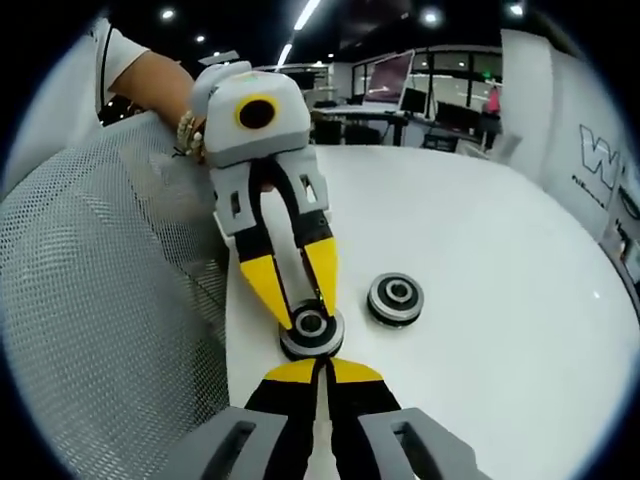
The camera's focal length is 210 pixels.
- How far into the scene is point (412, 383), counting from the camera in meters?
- 0.111m
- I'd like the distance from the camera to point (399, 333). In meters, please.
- 0.140m
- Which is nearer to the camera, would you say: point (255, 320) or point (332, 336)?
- point (332, 336)
